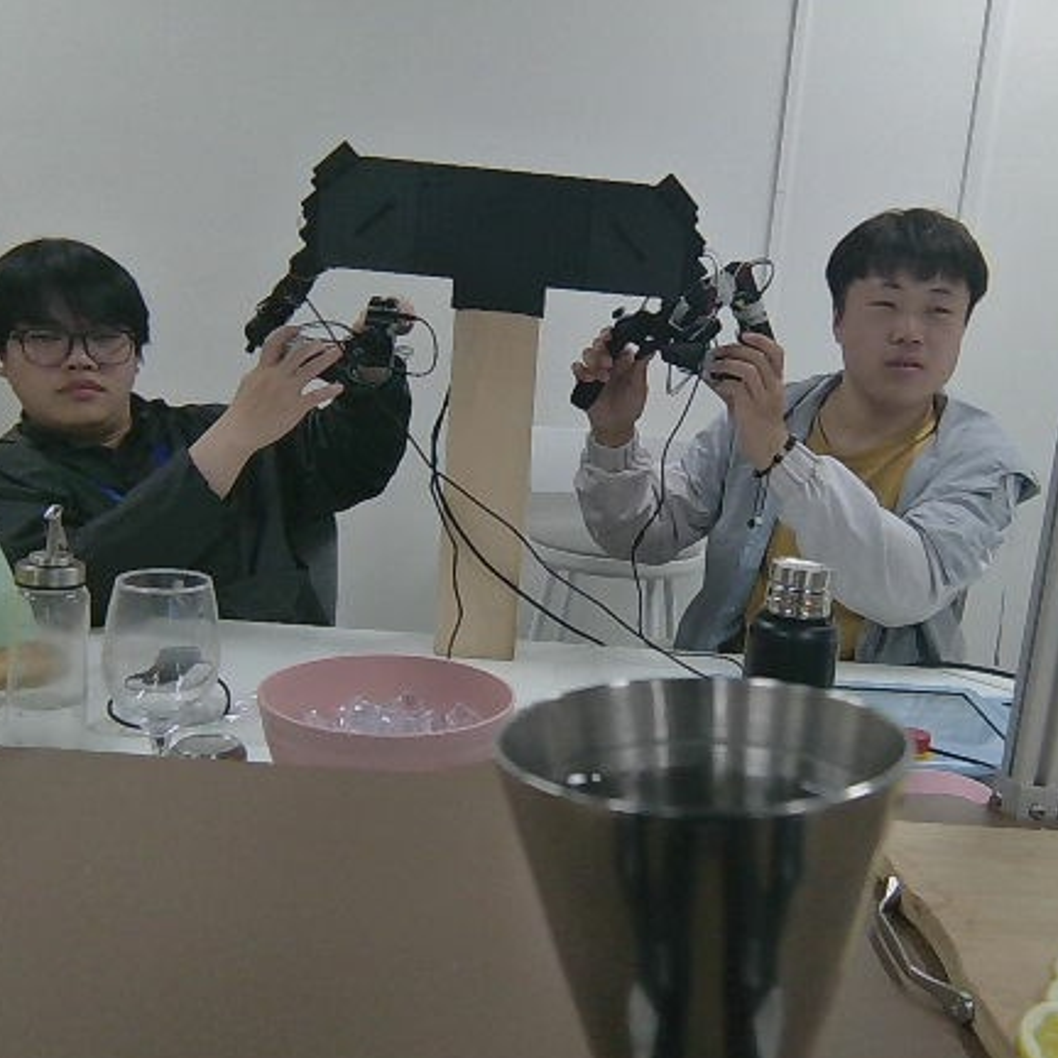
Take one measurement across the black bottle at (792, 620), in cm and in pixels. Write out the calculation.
Actual span ≈ 5.7 cm
Edges: (760, 615), (835, 627)
Apparent span = √((835 − 760)² + (627 − 615)²) = 76 px
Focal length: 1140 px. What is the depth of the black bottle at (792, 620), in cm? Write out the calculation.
Depth = focal length × actual span / apparent span = 1140 × 5.7 / 76 = 85.5 cm
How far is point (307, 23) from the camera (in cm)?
238.6
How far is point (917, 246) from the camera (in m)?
1.403
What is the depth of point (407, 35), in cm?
240.7
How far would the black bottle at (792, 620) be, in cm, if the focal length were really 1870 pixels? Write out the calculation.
Depth = focal length × actual span / apparent span = 1870 × 5.7 / 76 = 140.2 cm
